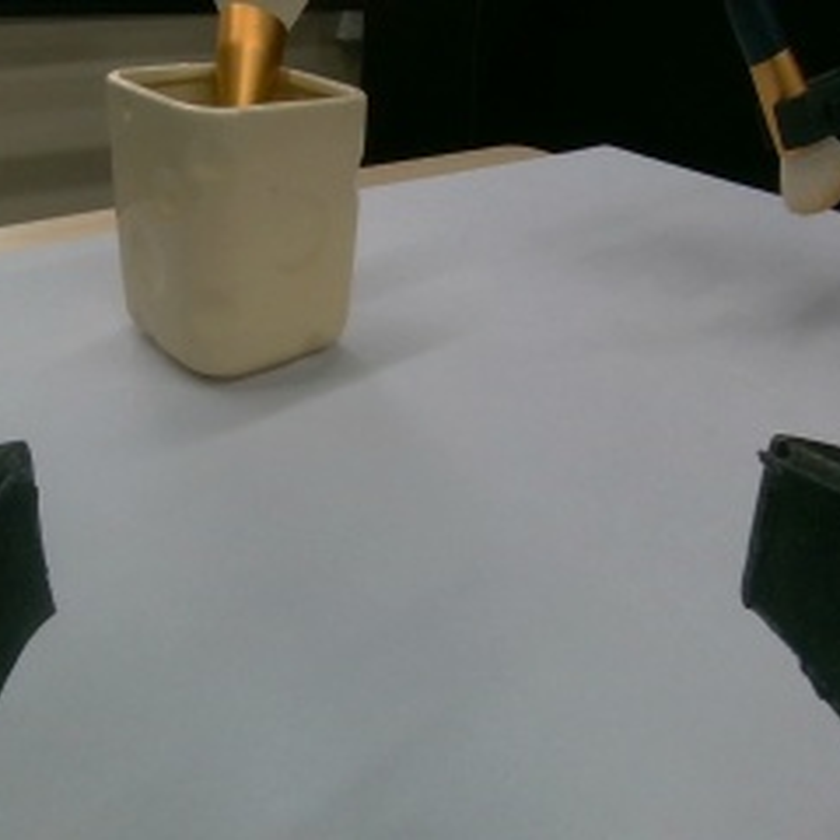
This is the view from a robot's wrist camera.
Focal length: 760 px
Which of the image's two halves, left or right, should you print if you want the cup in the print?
left
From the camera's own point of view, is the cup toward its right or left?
left
